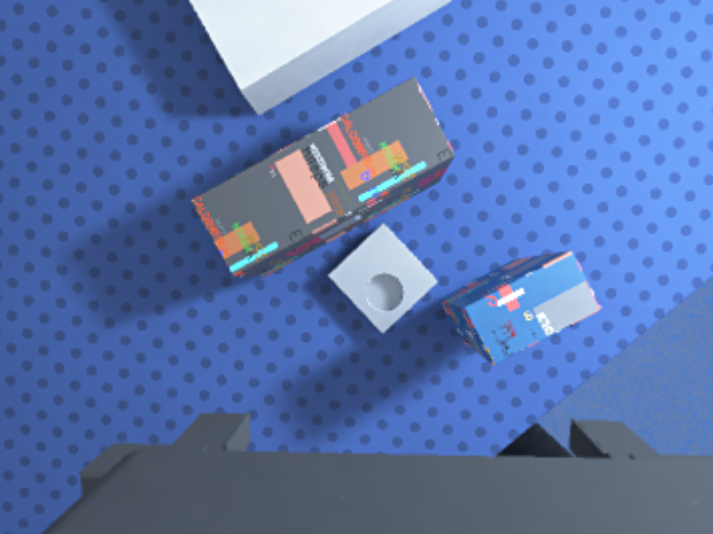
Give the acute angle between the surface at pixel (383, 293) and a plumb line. About 90°.
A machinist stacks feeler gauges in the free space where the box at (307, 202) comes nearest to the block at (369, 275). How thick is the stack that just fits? About 0.01 m.
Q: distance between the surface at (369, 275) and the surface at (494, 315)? About 0.15 m.
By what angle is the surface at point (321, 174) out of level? About 0°.
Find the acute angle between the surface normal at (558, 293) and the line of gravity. About 0°.
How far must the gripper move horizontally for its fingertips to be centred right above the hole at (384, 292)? About 0.04 m.
